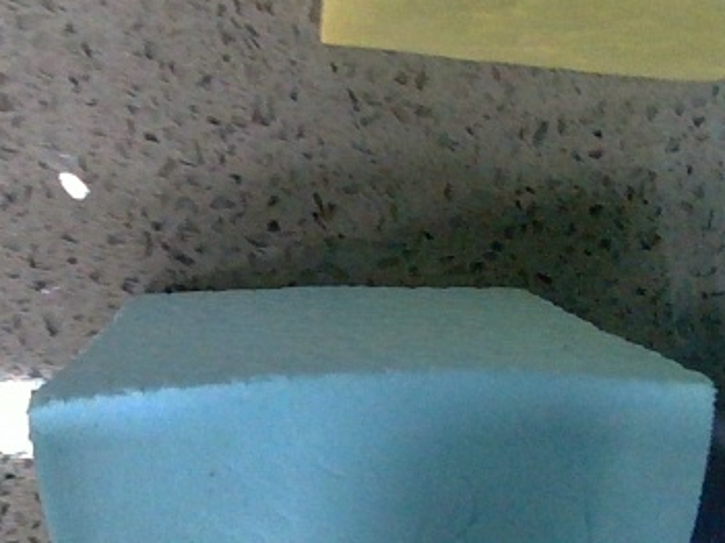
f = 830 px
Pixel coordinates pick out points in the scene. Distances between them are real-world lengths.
How far are pixel (438, 17) and pixel (657, 238) from each other?
2.1 in
How much greater is the camera distance to pixel (657, 238) than to pixel (604, 345)?
1.8 in
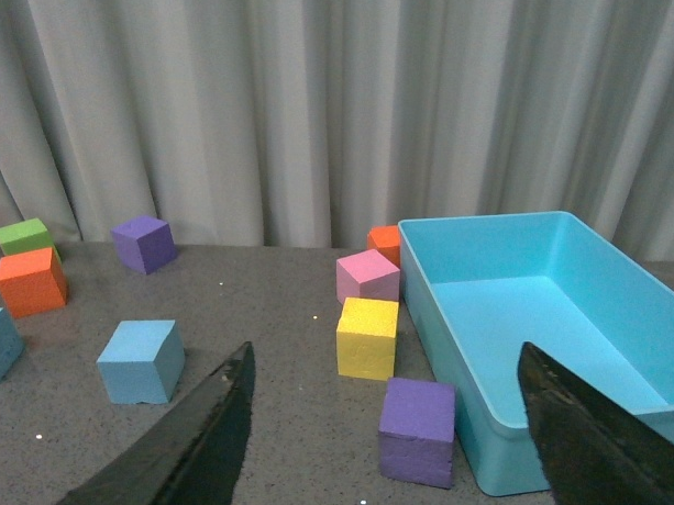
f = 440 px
How far are pixel (382, 24) and pixel (548, 448) from each other?
23.1 in
How much greater is the camera distance to pixel (283, 174) than to pixel (382, 24)?
4.3 in
